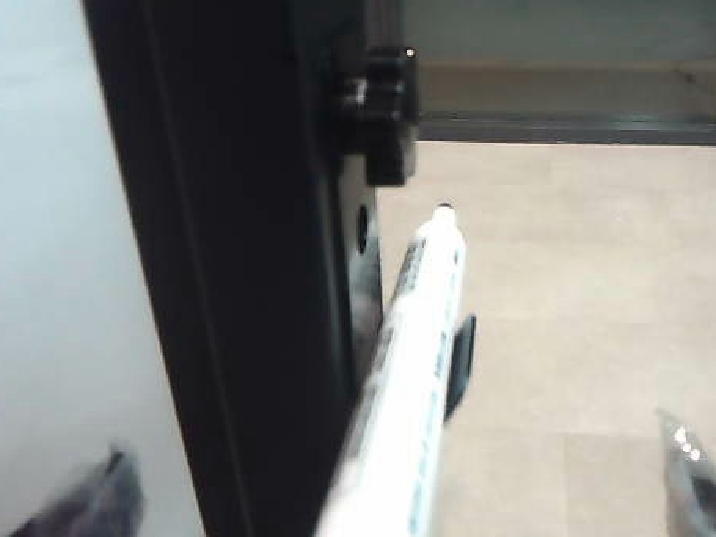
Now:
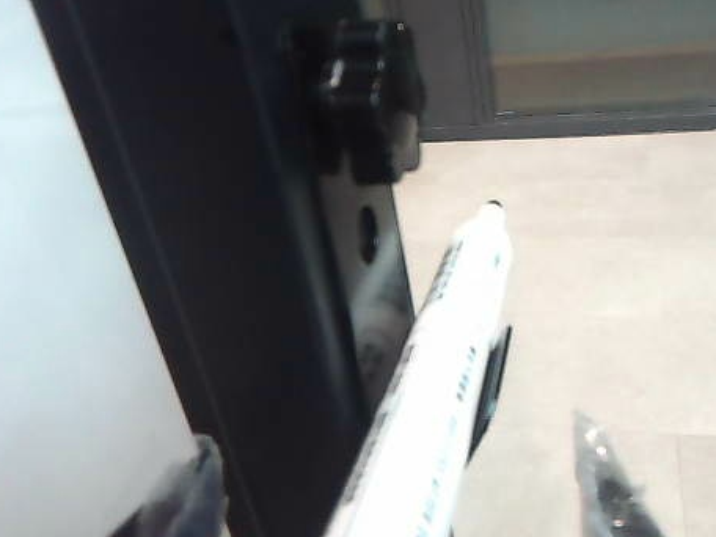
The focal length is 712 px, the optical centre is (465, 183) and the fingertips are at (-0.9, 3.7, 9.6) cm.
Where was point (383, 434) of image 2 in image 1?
[377, 403]
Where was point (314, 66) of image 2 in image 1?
[339, 82]
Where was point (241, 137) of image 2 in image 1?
[284, 140]
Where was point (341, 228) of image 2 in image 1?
[348, 222]
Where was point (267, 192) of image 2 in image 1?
[300, 188]
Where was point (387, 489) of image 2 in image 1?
[385, 447]
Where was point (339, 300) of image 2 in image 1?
[343, 285]
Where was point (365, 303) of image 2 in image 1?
[356, 290]
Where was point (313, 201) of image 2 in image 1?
[331, 198]
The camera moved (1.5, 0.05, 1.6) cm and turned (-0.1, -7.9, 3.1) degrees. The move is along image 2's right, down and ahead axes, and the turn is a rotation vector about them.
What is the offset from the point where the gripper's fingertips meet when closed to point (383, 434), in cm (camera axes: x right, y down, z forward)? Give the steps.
Same point in image 1: (377, 403)
Lens distortion: small
With the camera's turn undone = (377, 403) rotated by (0.1, 7.9, -3.1) degrees = (487, 402)
Disparity in x = 487 − 383 = 104 px
Pixels from centre = 487 − 465 = 22 px
Depth = (focal length × move right − pixels from centre × move ahead) ÷ disparity = (712 × 1.5 − 22 × 1.6) ÷ 104 = (1068 − 35.2) ÷ 104 = 1032.8 ÷ 104 = 9.9 cm
Right of the camera = (x − centre x) × depth ÷ focal length = (383 − 465) × 9.9 ÷ 712 = -1.1 cm
Down from the camera = (y − centre y) × depth ÷ focal length = (434 − 183) × 9.9 ÷ 712 = 3.5 cm
From the fingertips = (right, down, depth) − fingertips = (-1.1, 3.5, 9.9) − (-0.9, 3.7, 9.6) = (-0.2, -0.2, 0.3) cm
Between the fingers? yes
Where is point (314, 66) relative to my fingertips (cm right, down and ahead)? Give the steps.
Same point in image 1: (339, 82)
Lens distortion: small
With the camera's turn undone = (339, 82) rotated by (0.1, 7.9, -3.1) degrees = (433, 86)
Disparity in x = 433 − 314 = 119 px
Pixels from centre = 433 − 465 = -32 px
Depth = (focal length × move right − pixels from centre × move ahead) ÷ disparity = (712 × 1.5 − (-32) × 1.6) ÷ 119 = (1068 − (-51.2)) ÷ 119 = 1119.2 ÷ 119 = 9.4 cm
Right of the camera = (x − centre x) × depth ÷ focal length = (314 − 465) × 9.4 ÷ 712 = -2.0 cm
Down from the camera = (y − centre y) × depth ÷ focal length = (66 − 183) × 9.4 ÷ 712 = -1.5 cm
From the fingertips = (right, down, depth) − fingertips = (-2.0, -1.5, 9.4) − (-0.9, 3.7, 9.6) = (-1.1, -5.2, -0.2) cm
Between the fingers? no
